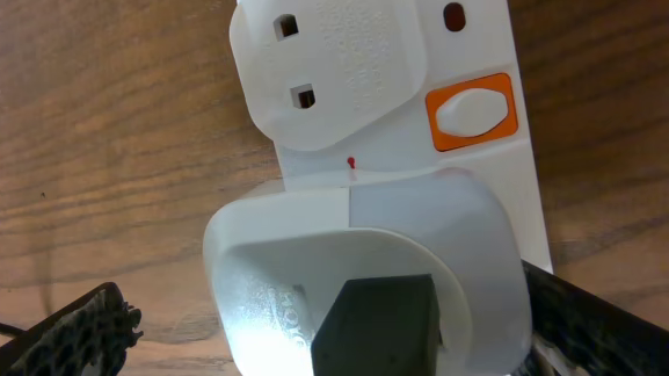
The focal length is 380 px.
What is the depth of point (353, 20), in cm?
9.3
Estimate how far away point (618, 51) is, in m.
0.10
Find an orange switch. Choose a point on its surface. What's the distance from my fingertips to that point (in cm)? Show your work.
Where the fingertips would meet: at (293, 303), depth ≈ 9.5 cm
Orange switch: at (497, 84), depth ≈ 9.2 cm
Ahead = object depth − fingertip depth = 9.2 − 9.5 = -0.3 cm
Right of the fingertips ≈ 5.0 cm
Down from the fingertips ≈ -5.5 cm
Total distance = √(ahead² + right² + down²) = √((-0.3)² + 5.0² + (-5.5)²) = 7.4 cm
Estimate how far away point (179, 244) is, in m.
0.16
